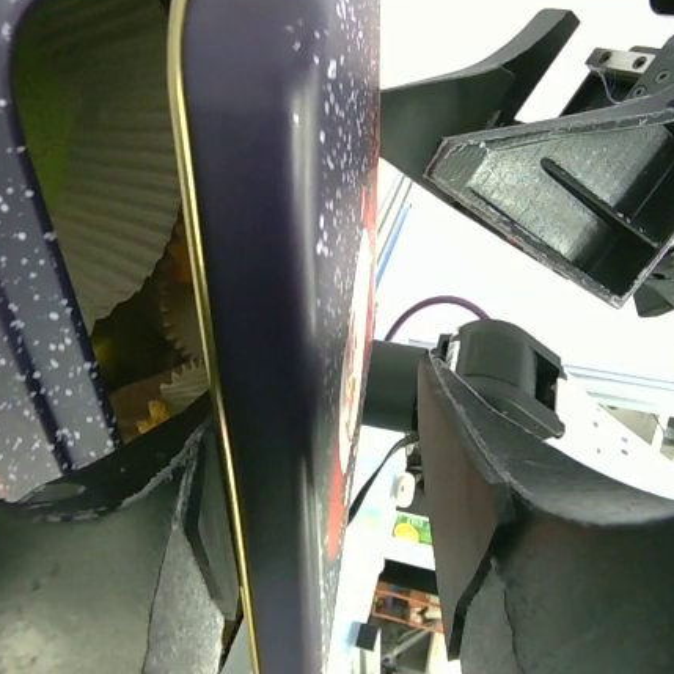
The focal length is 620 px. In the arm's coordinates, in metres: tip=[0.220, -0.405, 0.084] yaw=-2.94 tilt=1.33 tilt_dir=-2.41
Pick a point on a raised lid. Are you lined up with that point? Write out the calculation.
Raised lid: at (289, 203)
Spot straight below the gripper: (163, 353)
Offset right in the picture ≈ -0.050 m (measured parallel to the ground, though from here the point appears right of the landing spot)
Offset up in the picture ≈ 0.053 m
Picture right, in the arm's axes = (cos(yaw), sin(yaw)) = (cos(-2.94), sin(-2.94)) = (-0.980, -0.200)
Picture up, in the arm's axes = (-sin(yaw), cos(yaw)) = (0.200, -0.980)
Move = offset right * picture right + offset up * picture up = -0.050 * (-0.980, -0.200) + 0.053 * (0.200, -0.980) = (0.060, -0.042) m
New position = tip + move = (0.220, -0.405) + (0.060, -0.042) = (0.280, -0.447) m
Distance to move = sqrt(0.060^2 + (-0.042)^2) = 0.073 m
Lined up (within 0.02 m)? 0.073 >= 0.02, so no
